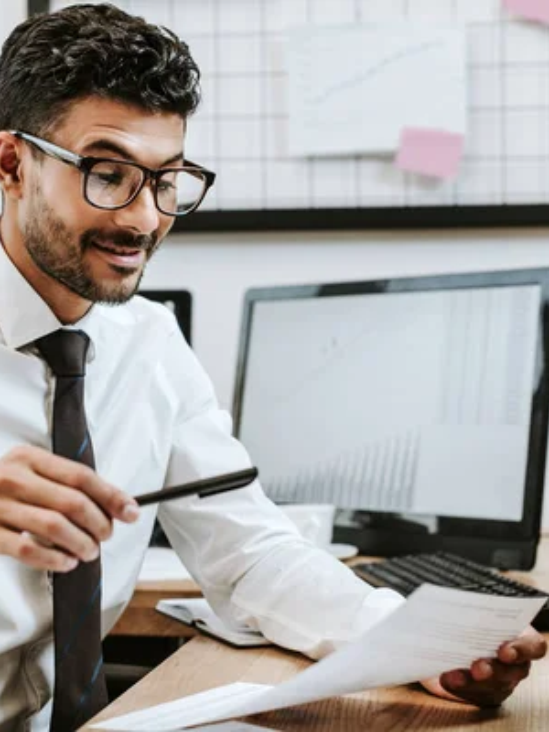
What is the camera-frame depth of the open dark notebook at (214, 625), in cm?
125.2
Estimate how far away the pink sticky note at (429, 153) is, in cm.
187.4
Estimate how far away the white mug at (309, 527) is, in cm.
158.8
